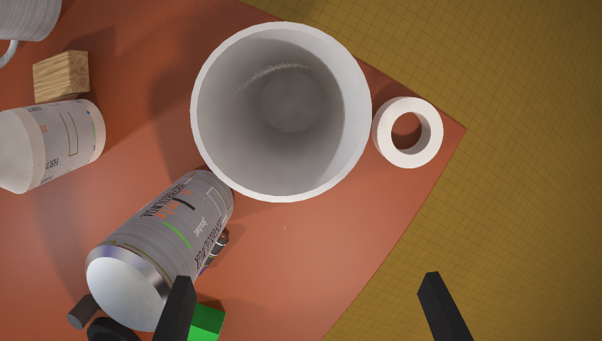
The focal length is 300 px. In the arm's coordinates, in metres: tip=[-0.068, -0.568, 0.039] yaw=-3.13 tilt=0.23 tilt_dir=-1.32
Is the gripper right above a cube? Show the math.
Cube: at (206, 324)
Going straight down, the gripper lands at: (308, 191)
Gap right in the image: about -0.097 m
Gap up in the image: about -0.132 m
Image right, in the arm's axes = (cos(yaw), sin(yaw)) = (cos(-3.13), sin(-3.13)) = (-1.000, -0.012)
Image up, in the arm's axes = (-sin(yaw), cos(yaw)) = (0.012, -1.000)
Move = gap right * image right + gap up * image up = -0.097 * (-1.000, -0.012) + (-0.132) * (0.012, -1.000) = (0.095, 0.133) m
Target = tip + move = (-0.068, -0.568) + (0.095, 0.133) = (0.027, -0.435) m
Distance to move = sqrt(0.095^2 + 0.133^2) = 0.163 m
Lined up (within 0.02 m)? 0.163 >= 0.02, so no
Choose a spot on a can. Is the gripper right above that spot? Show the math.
Can: at (158, 249)
Going straight down, the gripper lands at: (308, 191)
Gap right in the image: about -0.071 m
Gap up in the image: about 0.013 m (as if seen from straight overhead; perspective puts the point's pixel below the landing spot)
Image right, in the arm's axes = (cos(yaw), sin(yaw)) = (cos(-3.13), sin(-3.13)) = (-1.000, -0.012)
Image up, in the arm's axes = (-sin(yaw), cos(yaw)) = (0.012, -1.000)
Move = gap right * image right + gap up * image up = -0.071 * (-1.000, -0.012) + 0.013 * (0.012, -1.000) = (0.071, -0.012) m
Target = tip + move = (-0.068, -0.568) + (0.071, -0.012) = (0.003, -0.580) m
Distance to move = sqrt(0.071^2 + (-0.012)^2) = 0.072 m
Lined up (within 0.02 m)? 0.072 >= 0.02, so no
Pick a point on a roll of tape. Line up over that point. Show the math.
Roll of tape: at (425, 140)
Going straight down, the gripper lands at: (308, 191)
Gap right in the image: about 0.090 m
Gap up in the image: about 0.048 m
Image right, in the arm's axes = (cos(yaw), sin(yaw)) = (cos(-3.13), sin(-3.13)) = (-1.000, -0.012)
Image up, in the arm's axes = (-sin(yaw), cos(yaw)) = (0.012, -1.000)
Move = gap right * image right + gap up * image up = 0.090 * (-1.000, -0.012) + 0.048 * (0.012, -1.000) = (-0.089, -0.049) m
Target = tip + move = (-0.068, -0.568) + (-0.089, -0.049) = (-0.157, -0.617) m
Distance to move = sqrt((-0.089)^2 + (-0.049)^2) = 0.102 m
Lined up to begin with (within 0.02 m)? 0.102 >= 0.02, so no
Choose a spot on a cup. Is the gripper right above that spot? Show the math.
Cup: at (281, 111)
Going straight down, the gripper lands at: (308, 191)
Gap right in the image: about -0.022 m
Gap up in the image: about 0.064 m
Image right, in the arm's axes = (cos(yaw), sin(yaw)) = (cos(-3.13), sin(-3.13)) = (-1.000, -0.012)
Image up, in the arm's axes = (-sin(yaw), cos(yaw)) = (0.012, -1.000)
Move = gap right * image right + gap up * image up = -0.022 * (-1.000, -0.012) + 0.064 * (0.012, -1.000) = (0.023, -0.064) m
Target = tip + move = (-0.068, -0.568) + (0.023, -0.064) = (-0.045, -0.632) m
Distance to move = sqrt(0.023^2 + (-0.064)^2) = 0.068 m
Lined up (within 0.02 m)? 0.068 >= 0.02, so no
